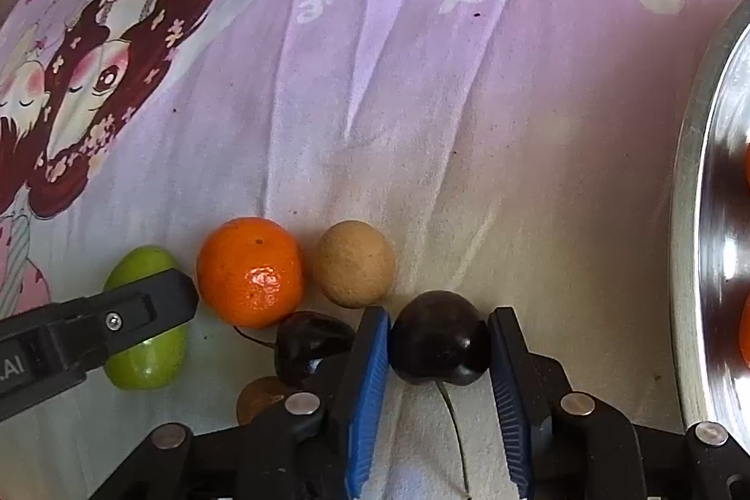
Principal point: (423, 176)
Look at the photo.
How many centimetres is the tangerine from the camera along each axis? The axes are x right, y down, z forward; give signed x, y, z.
(-5.5, 2.1, 12.6)
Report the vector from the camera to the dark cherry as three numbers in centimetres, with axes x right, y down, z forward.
(0.2, 3.8, 11.2)
